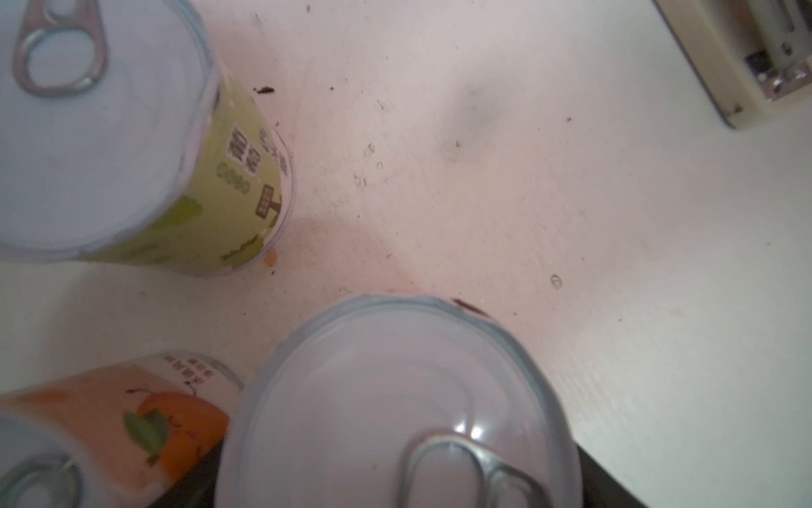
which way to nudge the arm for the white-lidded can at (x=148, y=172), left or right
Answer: From what I can see, left.
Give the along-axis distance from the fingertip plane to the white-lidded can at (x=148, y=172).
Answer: Approx. 7 mm.
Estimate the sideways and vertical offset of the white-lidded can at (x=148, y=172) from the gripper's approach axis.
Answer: Move the gripper 56 mm left and 73 mm up.
